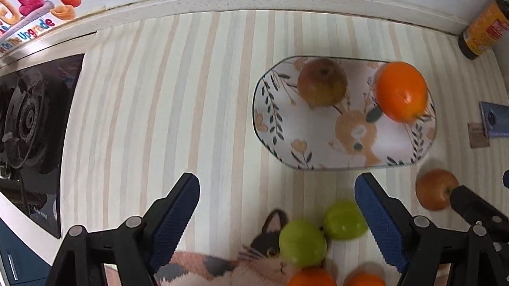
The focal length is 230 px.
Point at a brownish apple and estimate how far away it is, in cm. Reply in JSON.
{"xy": [322, 82], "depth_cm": 26.5}
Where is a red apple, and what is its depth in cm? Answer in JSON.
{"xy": [435, 189], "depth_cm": 23.5}
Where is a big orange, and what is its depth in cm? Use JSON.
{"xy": [401, 91], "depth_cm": 25.1}
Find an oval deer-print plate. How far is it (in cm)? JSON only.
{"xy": [282, 120], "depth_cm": 30.6}
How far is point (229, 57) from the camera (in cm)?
34.5
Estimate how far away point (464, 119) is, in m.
0.316
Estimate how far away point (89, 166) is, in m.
0.287
